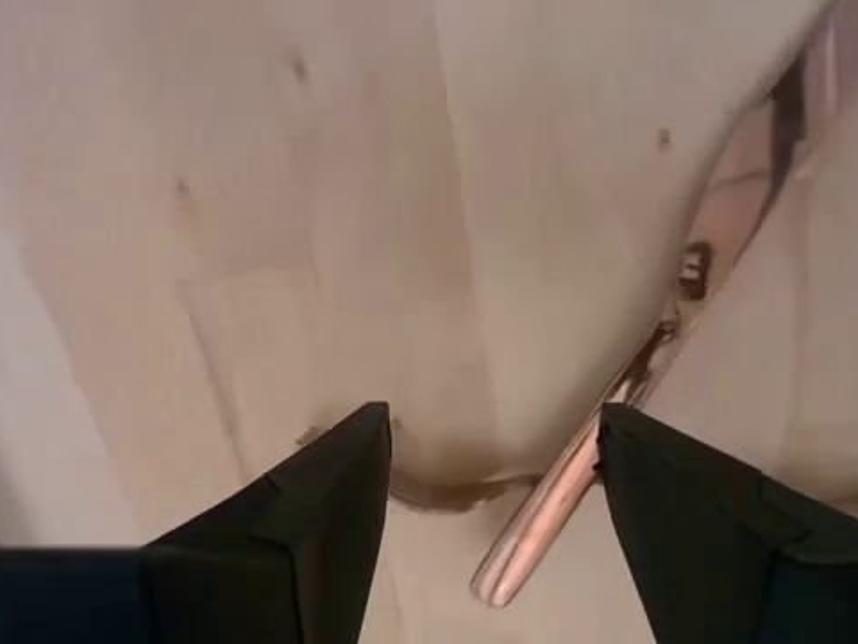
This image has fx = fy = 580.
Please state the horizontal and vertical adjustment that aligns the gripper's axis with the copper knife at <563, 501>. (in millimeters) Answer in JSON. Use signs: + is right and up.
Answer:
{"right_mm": 26, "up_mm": -60}
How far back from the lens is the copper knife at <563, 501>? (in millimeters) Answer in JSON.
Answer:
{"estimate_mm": 185}
